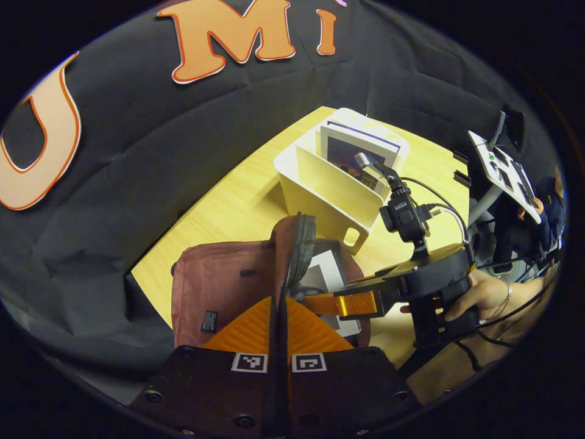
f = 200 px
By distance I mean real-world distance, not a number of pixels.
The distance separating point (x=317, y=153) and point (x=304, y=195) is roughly 194 mm.
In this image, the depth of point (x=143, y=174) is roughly 305 mm.
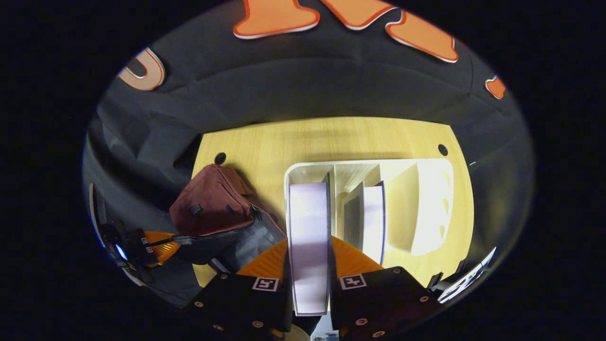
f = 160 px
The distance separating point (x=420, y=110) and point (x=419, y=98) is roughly 97 mm.
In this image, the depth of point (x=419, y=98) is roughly 260 mm.
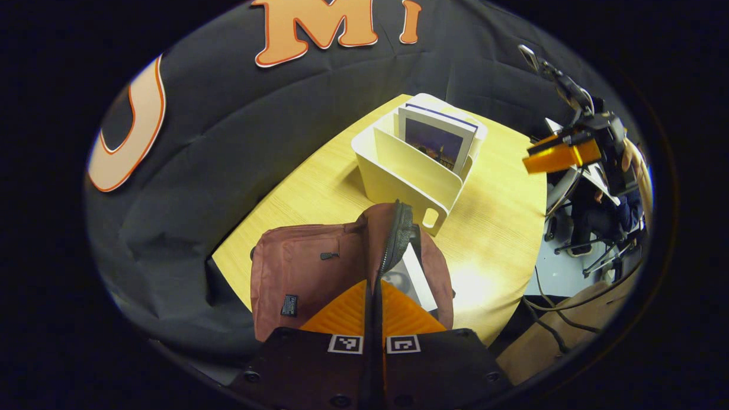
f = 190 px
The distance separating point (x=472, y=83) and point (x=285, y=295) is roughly 1470 mm.
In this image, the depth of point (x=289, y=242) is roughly 335 mm.
